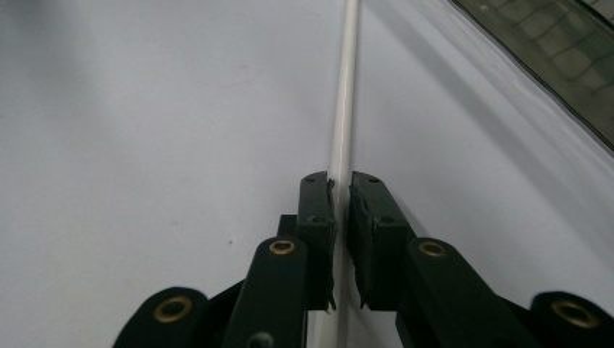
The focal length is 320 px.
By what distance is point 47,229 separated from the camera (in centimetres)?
11.7

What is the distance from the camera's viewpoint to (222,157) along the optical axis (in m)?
0.123

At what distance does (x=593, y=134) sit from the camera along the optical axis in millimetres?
116

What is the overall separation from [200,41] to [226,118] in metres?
0.042

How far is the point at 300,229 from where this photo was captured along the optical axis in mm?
72

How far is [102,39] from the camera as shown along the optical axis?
0.145 metres

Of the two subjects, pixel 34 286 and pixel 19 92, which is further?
pixel 19 92

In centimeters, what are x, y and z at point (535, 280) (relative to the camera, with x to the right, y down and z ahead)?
(7.5, 3.5, 10.3)

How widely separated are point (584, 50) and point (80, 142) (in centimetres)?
18.8

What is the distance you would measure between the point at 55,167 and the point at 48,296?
4.9 centimetres

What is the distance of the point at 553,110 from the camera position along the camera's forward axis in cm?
12.1

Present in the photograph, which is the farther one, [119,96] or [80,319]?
[119,96]

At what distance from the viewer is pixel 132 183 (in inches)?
4.78

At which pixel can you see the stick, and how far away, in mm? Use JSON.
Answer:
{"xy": [342, 137], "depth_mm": 122}

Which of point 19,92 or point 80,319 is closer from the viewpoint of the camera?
point 80,319

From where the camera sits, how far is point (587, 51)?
102 millimetres

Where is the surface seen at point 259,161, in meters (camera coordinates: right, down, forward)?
(-0.018, -0.005, 0.121)

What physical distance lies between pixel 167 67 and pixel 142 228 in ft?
0.231
